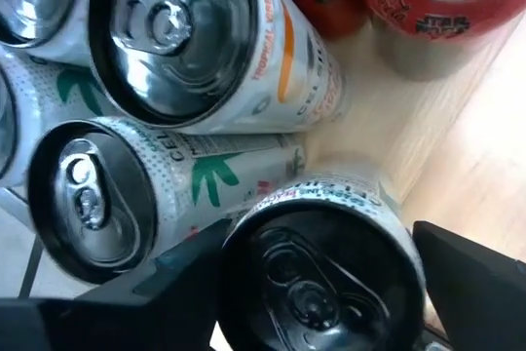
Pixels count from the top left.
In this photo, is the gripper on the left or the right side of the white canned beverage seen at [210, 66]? Right
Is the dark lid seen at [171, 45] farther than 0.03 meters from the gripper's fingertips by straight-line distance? Yes
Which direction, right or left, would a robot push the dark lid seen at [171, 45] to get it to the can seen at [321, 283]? Right
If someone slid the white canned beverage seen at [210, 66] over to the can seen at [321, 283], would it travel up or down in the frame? Down
